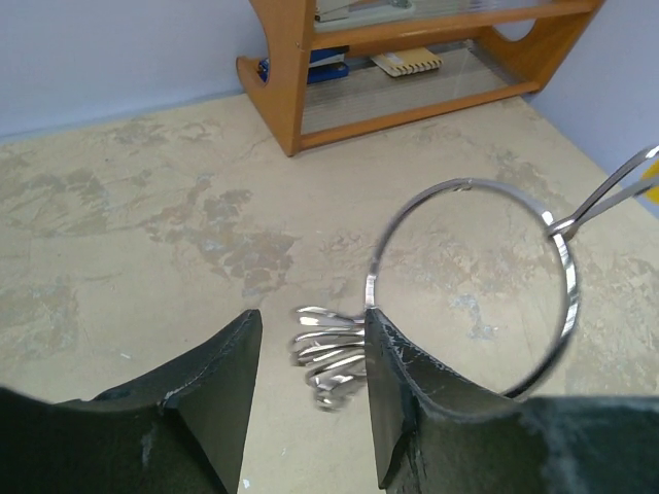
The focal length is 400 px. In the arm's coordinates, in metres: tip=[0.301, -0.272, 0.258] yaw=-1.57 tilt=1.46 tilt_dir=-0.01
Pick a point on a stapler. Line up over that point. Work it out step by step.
Stapler: pixel (335, 14)
Going straight down, the gripper lands at: (289, 443)
Error right in the image ≈ 0.017 m
Error up in the image ≈ 0.386 m
Image right, in the arm's axes = (cos(yaw), sin(yaw)) = (cos(-1.57), sin(-1.57)) = (0.001, -1.000)
Image up, in the arm's axes = (-sin(yaw), cos(yaw)) = (1.000, 0.001)
Move = error right · image right + error up · image up = 0.017 · (0.001, -1.000) + 0.386 · (1.000, 0.001) = (0.386, -0.017) m
New position = tip + move = (0.301, -0.272) + (0.386, -0.017) = (0.687, -0.289) m
Distance to move = √(0.386² + (-0.017)²) = 0.386 m
Lined up already (within 0.02 m)? 0.386 ≥ 0.02, so no
